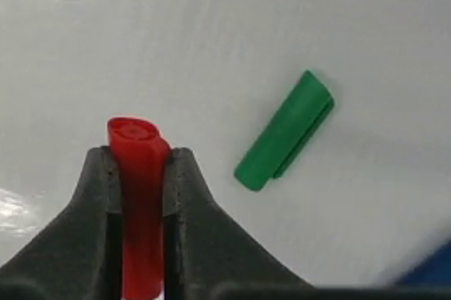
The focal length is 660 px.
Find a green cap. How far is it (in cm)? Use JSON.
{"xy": [309, 104], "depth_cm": 20.3}
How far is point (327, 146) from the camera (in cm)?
21.4
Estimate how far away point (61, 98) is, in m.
0.224
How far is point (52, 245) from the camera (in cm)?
9.0
